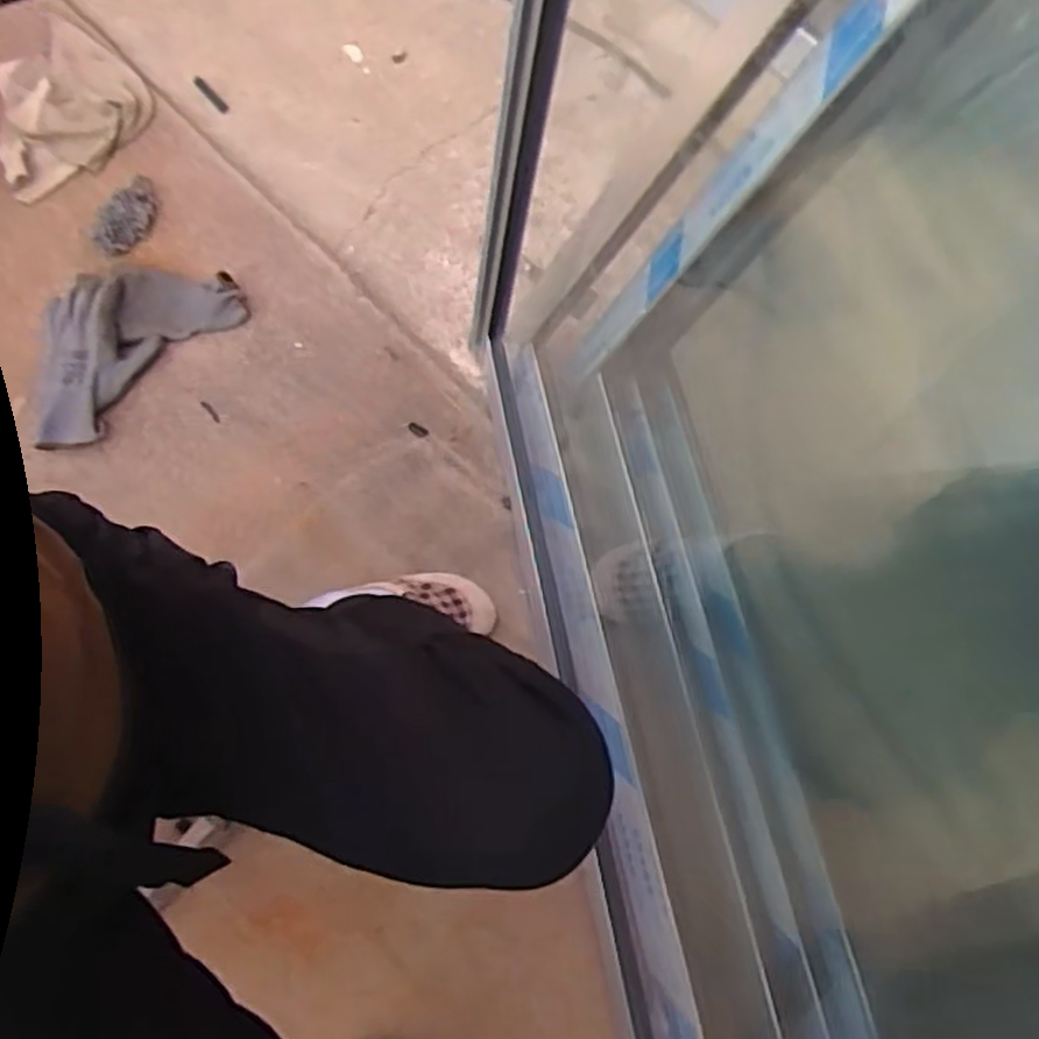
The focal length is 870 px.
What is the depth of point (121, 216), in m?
1.15
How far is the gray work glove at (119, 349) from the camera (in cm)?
107.8
